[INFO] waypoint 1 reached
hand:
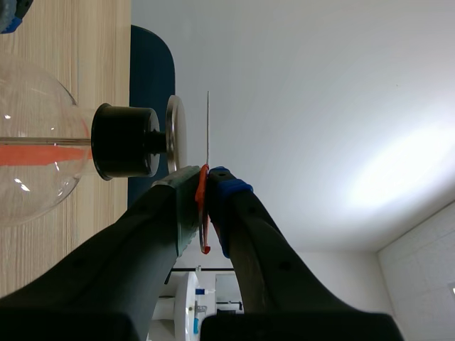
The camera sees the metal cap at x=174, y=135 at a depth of 13cm.
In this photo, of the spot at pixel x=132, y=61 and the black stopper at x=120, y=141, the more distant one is the spot at pixel x=132, y=61.
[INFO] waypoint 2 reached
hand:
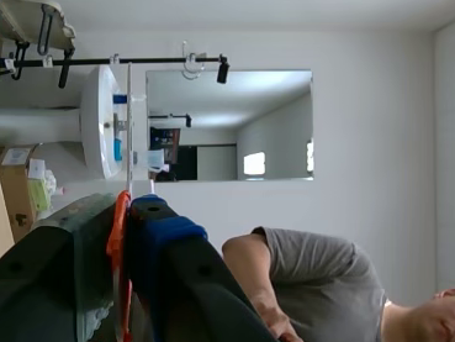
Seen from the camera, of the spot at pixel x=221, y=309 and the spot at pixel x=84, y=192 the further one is the spot at pixel x=84, y=192.
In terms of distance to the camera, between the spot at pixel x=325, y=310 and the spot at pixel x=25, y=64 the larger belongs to the spot at pixel x=25, y=64.
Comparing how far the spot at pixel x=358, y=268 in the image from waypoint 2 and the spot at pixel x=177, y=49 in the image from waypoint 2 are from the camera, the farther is the spot at pixel x=177, y=49 in the image from waypoint 2.
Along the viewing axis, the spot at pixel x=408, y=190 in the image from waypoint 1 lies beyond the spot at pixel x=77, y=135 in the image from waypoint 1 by 155cm.
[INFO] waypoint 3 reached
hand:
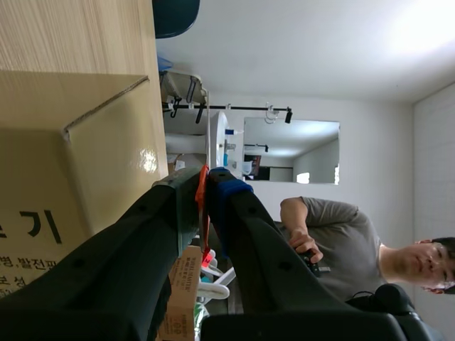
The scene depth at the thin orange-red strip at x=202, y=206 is 11cm.
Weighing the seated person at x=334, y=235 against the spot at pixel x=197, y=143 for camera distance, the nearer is the seated person at x=334, y=235.
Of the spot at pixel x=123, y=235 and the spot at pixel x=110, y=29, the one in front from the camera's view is the spot at pixel x=123, y=235.
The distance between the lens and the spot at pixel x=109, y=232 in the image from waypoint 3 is 7cm.
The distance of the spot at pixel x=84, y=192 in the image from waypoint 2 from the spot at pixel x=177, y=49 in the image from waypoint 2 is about 88cm.
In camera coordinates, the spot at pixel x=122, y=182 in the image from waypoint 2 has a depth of 235cm.
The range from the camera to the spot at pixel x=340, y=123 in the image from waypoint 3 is 251cm.
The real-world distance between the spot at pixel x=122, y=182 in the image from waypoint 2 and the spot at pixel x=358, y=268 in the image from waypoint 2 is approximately 149cm.
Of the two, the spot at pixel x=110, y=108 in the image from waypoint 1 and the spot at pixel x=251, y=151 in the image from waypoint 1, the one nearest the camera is the spot at pixel x=110, y=108 in the image from waypoint 1.
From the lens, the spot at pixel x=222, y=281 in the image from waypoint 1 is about 257cm away.
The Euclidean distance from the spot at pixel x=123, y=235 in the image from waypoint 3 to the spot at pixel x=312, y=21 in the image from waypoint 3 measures 166cm.
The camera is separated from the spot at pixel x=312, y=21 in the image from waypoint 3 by 146cm.
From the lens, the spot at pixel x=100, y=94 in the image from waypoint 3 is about 14cm away.
